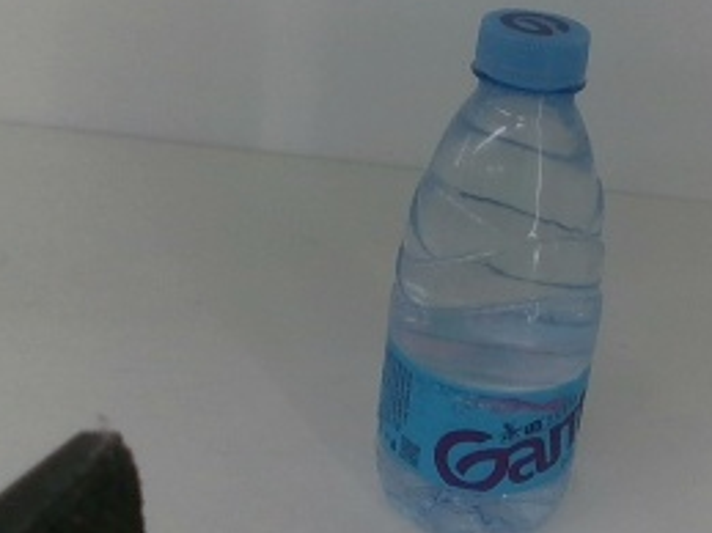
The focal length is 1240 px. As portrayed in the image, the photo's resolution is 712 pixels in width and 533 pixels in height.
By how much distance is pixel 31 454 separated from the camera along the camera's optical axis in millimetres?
421

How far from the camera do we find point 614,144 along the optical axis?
633 millimetres

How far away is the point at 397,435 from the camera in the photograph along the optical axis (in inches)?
15.11

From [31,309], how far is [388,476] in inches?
6.99

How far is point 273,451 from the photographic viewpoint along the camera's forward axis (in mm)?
432

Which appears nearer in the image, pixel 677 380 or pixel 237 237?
pixel 677 380

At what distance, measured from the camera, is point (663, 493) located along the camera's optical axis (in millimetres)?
430

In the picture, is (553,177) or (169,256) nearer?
(553,177)

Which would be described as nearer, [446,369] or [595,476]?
[446,369]

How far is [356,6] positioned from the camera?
60.8cm

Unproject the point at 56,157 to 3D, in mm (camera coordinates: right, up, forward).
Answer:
(-148, 54, 626)

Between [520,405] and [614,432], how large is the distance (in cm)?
10.8

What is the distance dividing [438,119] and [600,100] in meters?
0.08

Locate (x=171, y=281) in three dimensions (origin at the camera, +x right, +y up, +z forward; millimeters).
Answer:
(-77, -6, 531)

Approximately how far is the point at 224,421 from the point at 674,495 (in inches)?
6.30

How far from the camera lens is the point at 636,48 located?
607 millimetres

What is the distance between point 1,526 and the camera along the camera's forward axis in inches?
3.90

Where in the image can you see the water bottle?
(501, 289)
